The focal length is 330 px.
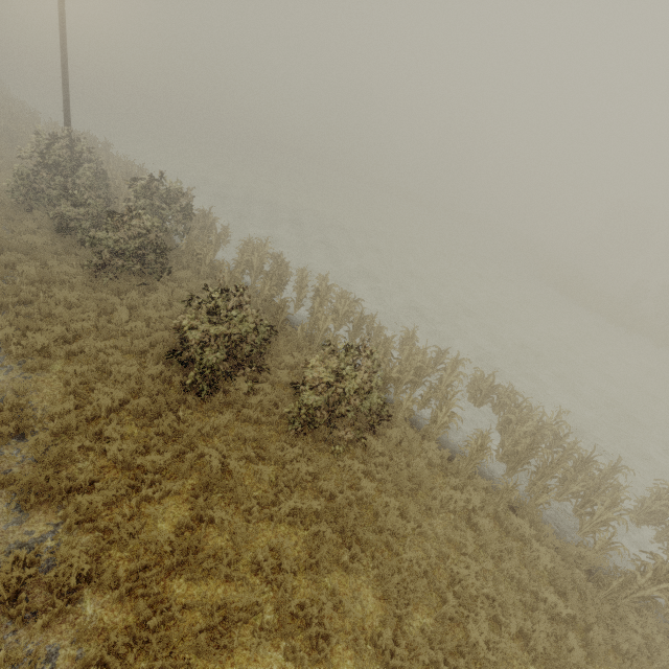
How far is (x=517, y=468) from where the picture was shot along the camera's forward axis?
33.9 ft

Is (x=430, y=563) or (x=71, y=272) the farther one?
(x=71, y=272)

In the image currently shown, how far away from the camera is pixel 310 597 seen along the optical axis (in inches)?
239

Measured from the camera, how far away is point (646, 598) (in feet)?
23.8

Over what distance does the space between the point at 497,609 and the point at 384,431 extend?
4882 mm

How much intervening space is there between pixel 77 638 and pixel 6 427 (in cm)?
414

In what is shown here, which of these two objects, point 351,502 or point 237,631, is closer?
point 237,631

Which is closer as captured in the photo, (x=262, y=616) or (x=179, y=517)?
(x=262, y=616)

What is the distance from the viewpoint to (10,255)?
11930 millimetres

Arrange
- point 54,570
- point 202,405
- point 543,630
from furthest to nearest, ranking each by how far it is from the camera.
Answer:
point 202,405, point 543,630, point 54,570

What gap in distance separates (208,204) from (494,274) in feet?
94.6

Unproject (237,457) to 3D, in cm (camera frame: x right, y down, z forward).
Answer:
(-233, 296, 807)

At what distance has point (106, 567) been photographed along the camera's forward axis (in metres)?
5.53

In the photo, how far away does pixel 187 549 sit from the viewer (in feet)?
20.9

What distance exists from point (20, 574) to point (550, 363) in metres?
23.2

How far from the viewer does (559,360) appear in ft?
68.4

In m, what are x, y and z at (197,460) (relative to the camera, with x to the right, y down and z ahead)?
(-3.26, 2.99, 7.93)

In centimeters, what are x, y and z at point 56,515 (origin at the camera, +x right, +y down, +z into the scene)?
(-504, 329, 607)

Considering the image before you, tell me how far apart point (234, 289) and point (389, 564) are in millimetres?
7785

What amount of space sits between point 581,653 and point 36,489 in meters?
10.8

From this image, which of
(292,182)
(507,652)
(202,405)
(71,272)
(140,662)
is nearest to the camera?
(140,662)
